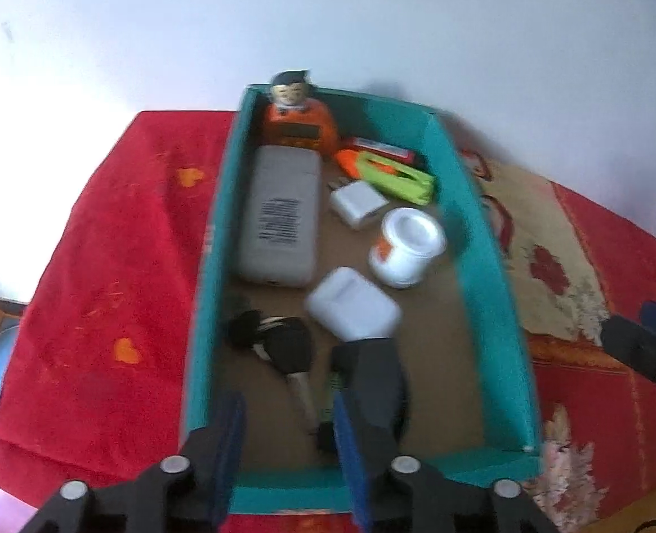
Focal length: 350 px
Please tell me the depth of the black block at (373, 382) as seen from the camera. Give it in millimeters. 174 mm or so.
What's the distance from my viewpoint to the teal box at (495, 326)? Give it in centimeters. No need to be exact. That's 22 cm.
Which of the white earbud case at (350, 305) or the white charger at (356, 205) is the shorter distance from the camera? The white earbud case sits closer.
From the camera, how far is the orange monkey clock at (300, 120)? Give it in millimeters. About 320 mm.
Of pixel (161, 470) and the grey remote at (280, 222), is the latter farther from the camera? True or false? true
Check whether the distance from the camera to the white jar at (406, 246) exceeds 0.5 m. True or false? false
